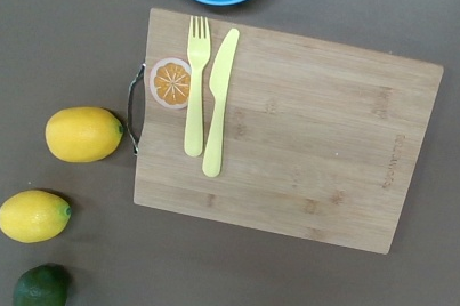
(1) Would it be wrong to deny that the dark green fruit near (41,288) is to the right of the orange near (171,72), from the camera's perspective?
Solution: no
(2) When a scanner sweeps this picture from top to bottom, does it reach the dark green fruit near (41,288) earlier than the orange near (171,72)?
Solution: no
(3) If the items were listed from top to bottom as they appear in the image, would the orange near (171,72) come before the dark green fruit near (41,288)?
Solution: yes
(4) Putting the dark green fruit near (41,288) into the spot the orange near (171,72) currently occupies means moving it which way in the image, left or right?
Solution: right
